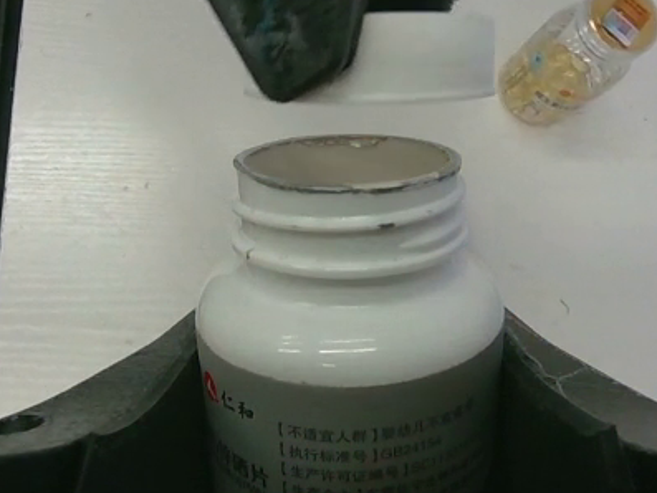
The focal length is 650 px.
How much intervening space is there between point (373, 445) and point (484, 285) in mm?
30

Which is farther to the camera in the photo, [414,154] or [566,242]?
[566,242]

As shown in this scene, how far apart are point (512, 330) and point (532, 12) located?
0.346m

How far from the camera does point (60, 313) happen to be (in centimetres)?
32.5

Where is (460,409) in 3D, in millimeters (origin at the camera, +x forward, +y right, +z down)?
(93, 19, 23)

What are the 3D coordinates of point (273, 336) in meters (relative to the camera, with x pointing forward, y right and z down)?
(0.089, -0.007, 0.012)

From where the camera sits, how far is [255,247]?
0.092 m

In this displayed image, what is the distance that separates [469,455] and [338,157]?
0.049 m

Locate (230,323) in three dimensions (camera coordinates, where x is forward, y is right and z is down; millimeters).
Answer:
(94, -14, 11)

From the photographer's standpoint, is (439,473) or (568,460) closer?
(568,460)

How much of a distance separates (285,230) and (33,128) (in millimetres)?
294

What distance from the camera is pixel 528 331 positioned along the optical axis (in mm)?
114

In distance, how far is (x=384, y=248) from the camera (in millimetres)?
87

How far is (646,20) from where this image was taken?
30.0cm

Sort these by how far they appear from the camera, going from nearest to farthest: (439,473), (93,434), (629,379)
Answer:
(93,434) → (439,473) → (629,379)

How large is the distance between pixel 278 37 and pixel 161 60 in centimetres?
29.6

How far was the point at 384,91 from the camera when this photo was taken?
0.083 m

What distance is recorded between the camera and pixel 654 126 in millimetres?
403

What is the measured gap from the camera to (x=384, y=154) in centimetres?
9.7

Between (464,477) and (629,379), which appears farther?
(629,379)

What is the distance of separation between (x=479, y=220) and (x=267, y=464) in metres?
0.298

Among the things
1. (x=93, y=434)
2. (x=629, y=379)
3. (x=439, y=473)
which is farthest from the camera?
(x=629, y=379)

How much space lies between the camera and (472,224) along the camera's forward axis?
1.214 ft
